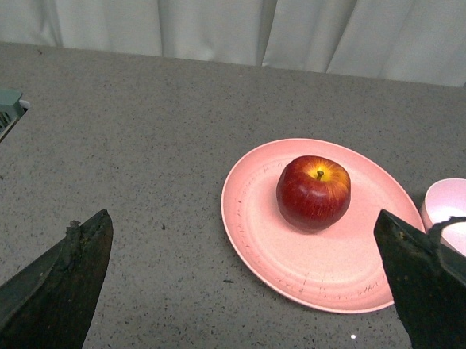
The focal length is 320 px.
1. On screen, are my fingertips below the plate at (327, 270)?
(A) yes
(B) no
B
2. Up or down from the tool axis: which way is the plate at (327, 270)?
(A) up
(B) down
B
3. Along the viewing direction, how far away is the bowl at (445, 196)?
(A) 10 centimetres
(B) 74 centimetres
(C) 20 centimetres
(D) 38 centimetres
D
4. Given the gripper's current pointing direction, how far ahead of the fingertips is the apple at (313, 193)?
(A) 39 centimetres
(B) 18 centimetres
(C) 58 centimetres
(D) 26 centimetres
B
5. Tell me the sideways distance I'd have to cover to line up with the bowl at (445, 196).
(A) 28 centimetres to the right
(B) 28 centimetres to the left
A
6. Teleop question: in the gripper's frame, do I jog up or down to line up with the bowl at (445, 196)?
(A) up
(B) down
B
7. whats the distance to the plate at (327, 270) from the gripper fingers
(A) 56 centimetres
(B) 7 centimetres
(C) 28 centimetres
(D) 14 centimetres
C
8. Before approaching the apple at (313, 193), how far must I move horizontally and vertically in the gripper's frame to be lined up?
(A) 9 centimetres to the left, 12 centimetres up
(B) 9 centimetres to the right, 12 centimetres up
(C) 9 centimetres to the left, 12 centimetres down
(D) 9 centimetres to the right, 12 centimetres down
D
